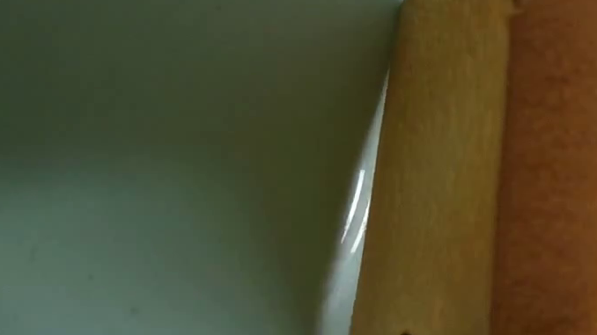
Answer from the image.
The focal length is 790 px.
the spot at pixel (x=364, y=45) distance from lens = 21 cm
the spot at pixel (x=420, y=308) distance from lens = 13 cm
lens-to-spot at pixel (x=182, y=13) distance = 16 cm
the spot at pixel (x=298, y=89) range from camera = 19 cm
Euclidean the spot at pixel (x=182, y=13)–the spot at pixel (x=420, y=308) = 8 cm
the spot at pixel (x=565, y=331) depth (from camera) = 10 cm
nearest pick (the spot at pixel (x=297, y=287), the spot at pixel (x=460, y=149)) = The spot at pixel (x=460, y=149)
